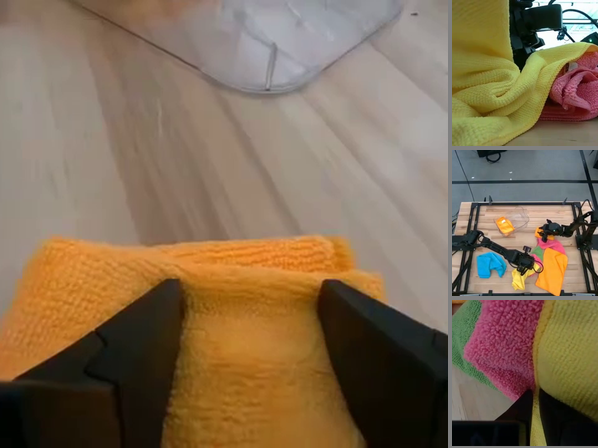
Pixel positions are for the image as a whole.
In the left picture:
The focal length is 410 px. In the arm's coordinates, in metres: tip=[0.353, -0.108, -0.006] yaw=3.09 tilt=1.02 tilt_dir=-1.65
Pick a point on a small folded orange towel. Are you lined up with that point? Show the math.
Small folded orange towel: at (246, 372)
Going straight down, the gripper lands at: (257, 296)
Error right in the image ≈ -0.004 m
Error up in the image ≈ -0.021 m
Image right, in the arm's axes = (cos(yaw), sin(yaw)) = (cos(3.09), sin(3.09)) = (-0.999, 0.052)
Image up, in the arm's axes = (-sin(yaw), cos(yaw)) = (-0.052, -0.999)
Move = error right × image right + error up × image up = -0.004 × (-0.999, 0.052) + (-0.021) × (-0.052, -0.999) = (0.005, 0.021) m
Target = tip + move = (0.353, -0.108) + (0.005, 0.021) = (0.358, -0.087) m
Length of the move = √(0.005² + 0.021²) = 0.022 m
Lined up (within 0.02 m)? 0.022 ≥ 0.02, so no
